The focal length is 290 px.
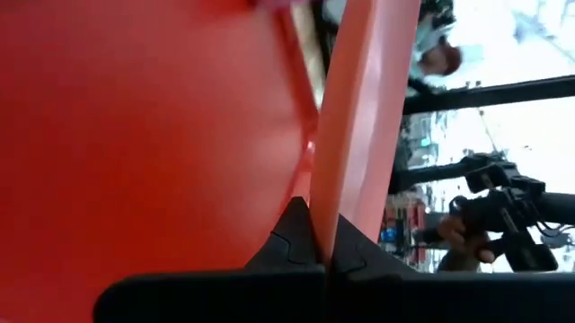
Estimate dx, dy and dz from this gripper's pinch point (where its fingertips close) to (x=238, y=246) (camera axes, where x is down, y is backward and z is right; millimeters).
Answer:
(64, -183, -61)

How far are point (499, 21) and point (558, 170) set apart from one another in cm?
176.8

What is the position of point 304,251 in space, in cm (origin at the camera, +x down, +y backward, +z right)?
(2.0, -6.7, 0.3)

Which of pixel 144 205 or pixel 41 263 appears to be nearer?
pixel 41 263

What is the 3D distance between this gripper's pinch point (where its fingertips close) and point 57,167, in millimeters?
128

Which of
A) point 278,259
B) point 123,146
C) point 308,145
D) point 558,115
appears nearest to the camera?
point 278,259

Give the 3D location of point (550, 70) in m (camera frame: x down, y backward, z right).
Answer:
(-0.996, -3.061, 2.777)

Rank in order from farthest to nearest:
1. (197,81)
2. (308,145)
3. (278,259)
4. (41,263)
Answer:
1. (308,145)
2. (197,81)
3. (41,263)
4. (278,259)

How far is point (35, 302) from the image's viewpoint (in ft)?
0.419

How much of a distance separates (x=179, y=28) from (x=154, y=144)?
0.325 ft

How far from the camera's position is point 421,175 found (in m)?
0.825

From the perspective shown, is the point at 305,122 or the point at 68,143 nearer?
the point at 68,143

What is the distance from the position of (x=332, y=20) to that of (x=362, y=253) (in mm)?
661

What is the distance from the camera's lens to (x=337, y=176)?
82mm

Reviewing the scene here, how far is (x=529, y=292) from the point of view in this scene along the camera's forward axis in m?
0.035

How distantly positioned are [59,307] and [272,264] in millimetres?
139

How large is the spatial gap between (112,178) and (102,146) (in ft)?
0.063

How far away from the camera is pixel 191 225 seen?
0.229m

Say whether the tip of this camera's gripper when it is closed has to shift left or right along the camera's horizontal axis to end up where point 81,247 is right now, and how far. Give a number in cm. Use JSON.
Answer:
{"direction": "left", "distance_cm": 11.7}

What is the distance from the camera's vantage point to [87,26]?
0.159 metres

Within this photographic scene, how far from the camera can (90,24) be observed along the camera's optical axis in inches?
6.30

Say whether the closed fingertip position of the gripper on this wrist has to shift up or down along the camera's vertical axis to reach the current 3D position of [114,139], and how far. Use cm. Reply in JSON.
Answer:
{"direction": "up", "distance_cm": 3.3}

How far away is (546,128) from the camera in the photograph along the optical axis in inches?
118.30

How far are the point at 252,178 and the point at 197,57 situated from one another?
0.140 metres

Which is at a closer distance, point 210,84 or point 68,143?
point 68,143

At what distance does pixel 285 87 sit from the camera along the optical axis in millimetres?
439

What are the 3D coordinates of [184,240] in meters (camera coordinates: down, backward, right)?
(0.058, -0.220, -0.080)
